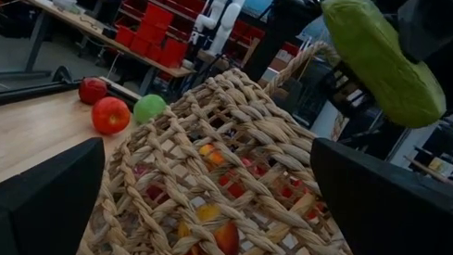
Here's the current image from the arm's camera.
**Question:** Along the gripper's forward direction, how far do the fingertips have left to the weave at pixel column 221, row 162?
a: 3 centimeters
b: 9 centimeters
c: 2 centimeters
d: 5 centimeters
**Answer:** d

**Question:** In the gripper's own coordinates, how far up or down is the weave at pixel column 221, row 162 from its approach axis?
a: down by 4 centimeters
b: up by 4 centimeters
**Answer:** a

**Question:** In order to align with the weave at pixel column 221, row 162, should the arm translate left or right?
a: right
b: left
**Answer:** a

